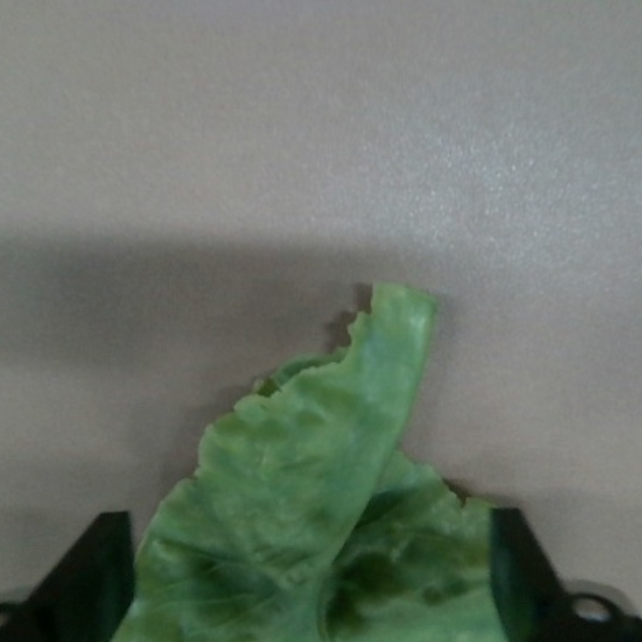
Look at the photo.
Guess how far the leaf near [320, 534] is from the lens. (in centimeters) About 15 cm
